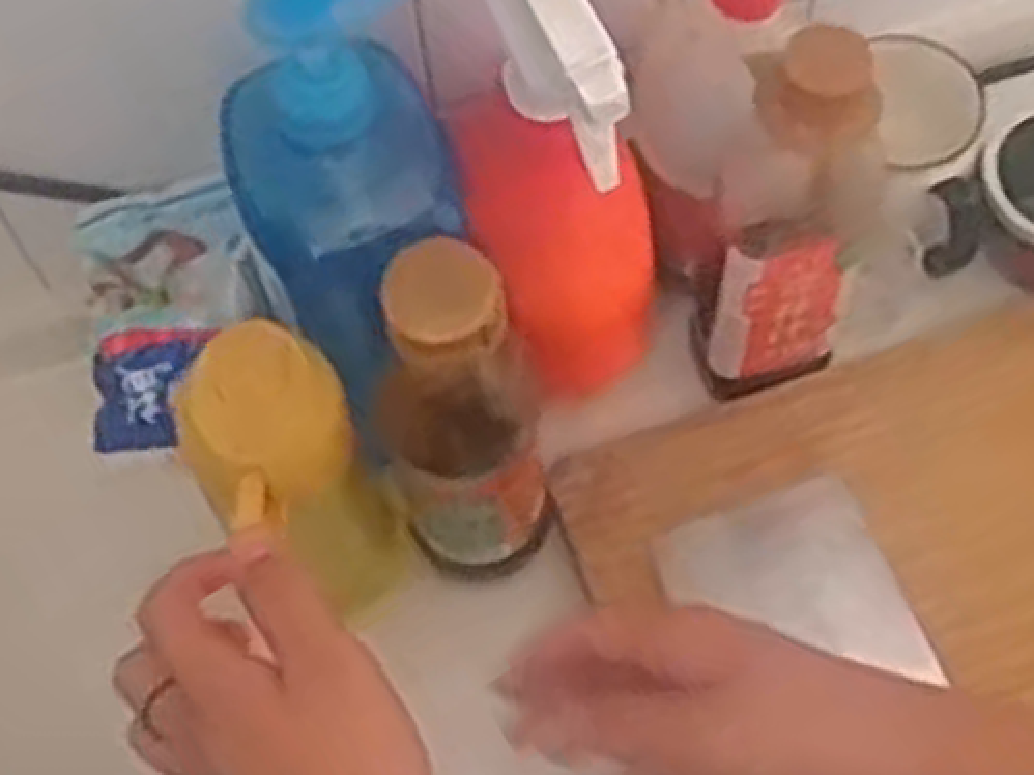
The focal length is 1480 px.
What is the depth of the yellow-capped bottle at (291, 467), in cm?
62.3
